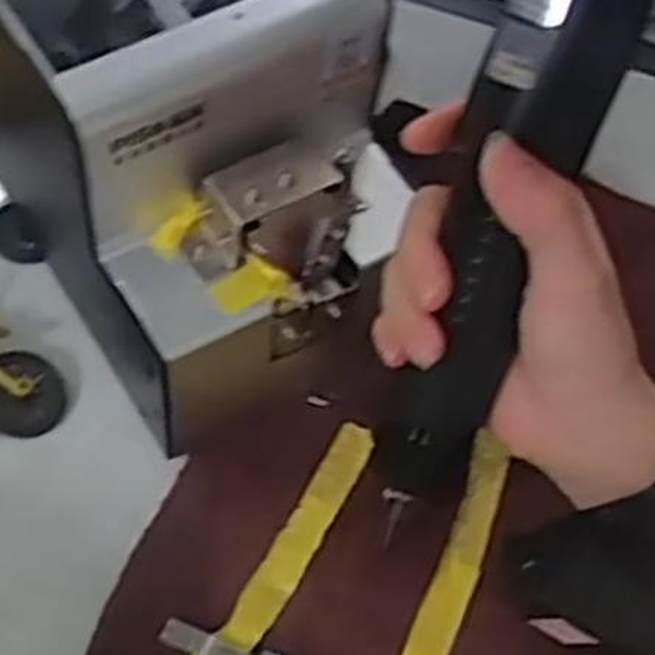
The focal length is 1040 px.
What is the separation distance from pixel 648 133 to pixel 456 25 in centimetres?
11.7

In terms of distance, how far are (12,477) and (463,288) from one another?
0.207 meters

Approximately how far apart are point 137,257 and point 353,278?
8.2cm

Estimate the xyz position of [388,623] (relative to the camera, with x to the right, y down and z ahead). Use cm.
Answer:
(2.4, 11.4, 39.6)

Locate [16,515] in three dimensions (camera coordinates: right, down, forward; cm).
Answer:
(-13.1, 7.9, 42.2)

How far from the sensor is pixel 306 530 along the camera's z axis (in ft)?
1.377

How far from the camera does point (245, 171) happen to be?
394 mm

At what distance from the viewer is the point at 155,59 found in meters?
0.365

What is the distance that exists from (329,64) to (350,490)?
163 mm

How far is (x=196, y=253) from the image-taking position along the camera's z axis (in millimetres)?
399

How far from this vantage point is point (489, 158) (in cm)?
32.5

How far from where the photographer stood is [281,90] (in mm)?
392

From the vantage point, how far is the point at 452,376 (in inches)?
14.33

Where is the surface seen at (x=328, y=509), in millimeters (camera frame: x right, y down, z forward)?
(0, 75, 425)

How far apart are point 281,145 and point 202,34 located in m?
0.058

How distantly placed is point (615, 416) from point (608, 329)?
3.2 centimetres

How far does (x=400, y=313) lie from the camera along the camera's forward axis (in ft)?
1.182

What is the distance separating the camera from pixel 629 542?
380 mm
